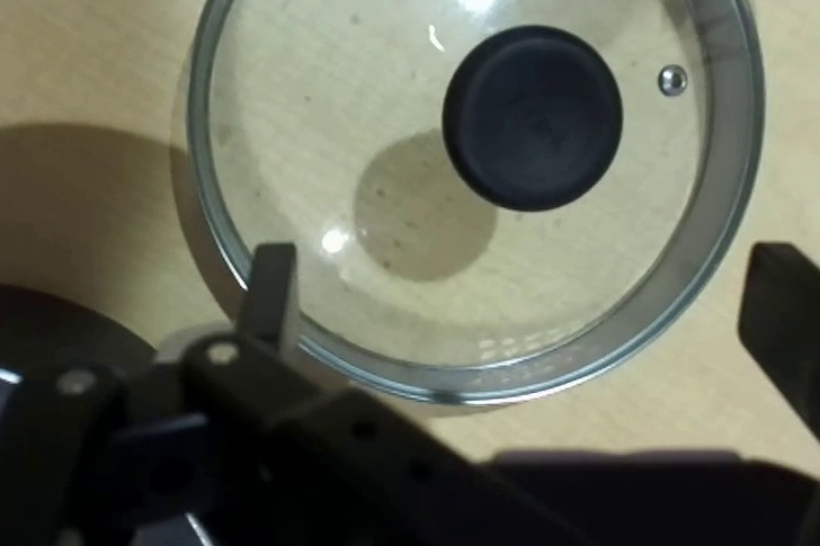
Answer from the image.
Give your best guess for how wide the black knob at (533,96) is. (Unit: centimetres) 5.5 centimetres
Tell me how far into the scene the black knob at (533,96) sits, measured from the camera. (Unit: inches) 9.8 inches
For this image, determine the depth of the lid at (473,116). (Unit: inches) 9.7 inches
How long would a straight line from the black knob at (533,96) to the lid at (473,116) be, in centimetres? 1.9 centimetres
